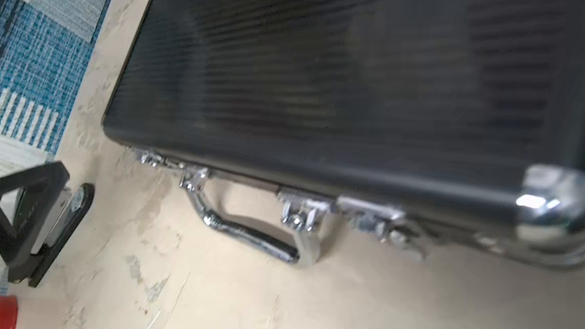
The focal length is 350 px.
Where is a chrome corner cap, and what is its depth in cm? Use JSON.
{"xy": [562, 196], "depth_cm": 8.3}
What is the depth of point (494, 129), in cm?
9.7
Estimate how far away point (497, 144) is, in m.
0.096
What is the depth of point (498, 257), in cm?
14.1
